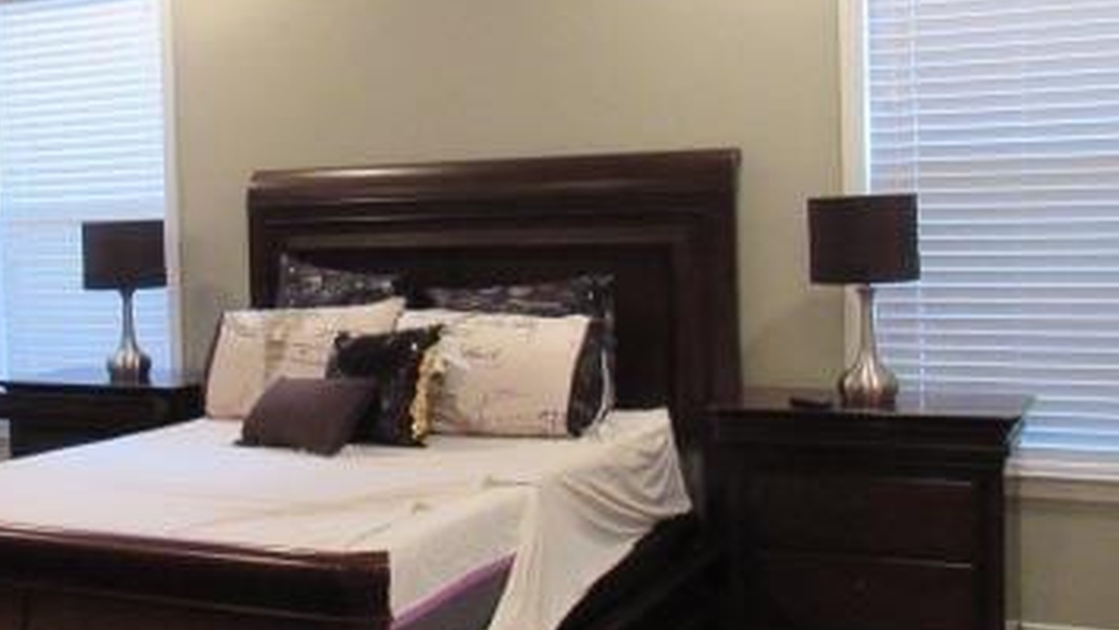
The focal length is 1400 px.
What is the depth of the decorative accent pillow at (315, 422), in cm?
395.1
